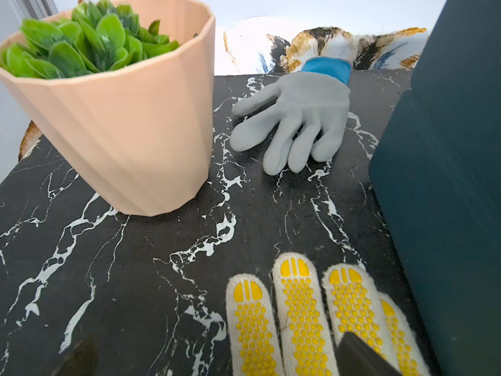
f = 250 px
How far do the arm's fingertips sit from the grey glove at pixel [295, 116]? (in centimetres)
roughly 22 cm
How far do the arm's fingertips sit from the yellow-dotted glove at pixel [295, 335]? (in centimetres)
roughly 7 cm
How far do the arm's fingertips sit from the green plant at pixel [119, 124]? (in centimetres)
roughly 11 cm
